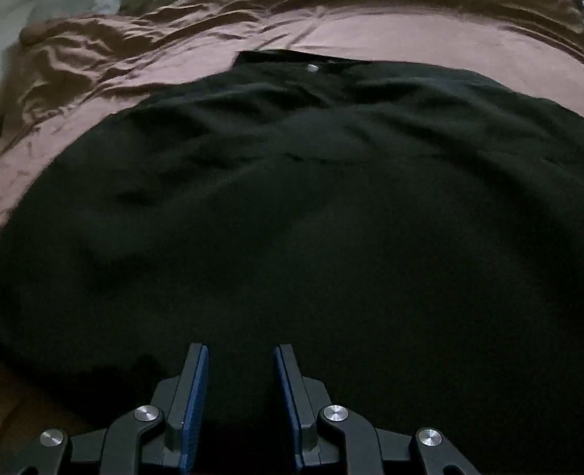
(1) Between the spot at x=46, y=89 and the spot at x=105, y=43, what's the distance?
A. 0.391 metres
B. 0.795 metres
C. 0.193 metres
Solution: C. 0.193 metres
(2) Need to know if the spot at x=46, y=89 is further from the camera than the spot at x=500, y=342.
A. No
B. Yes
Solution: B. Yes
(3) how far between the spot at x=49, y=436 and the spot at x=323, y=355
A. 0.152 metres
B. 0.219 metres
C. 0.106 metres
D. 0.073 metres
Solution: C. 0.106 metres
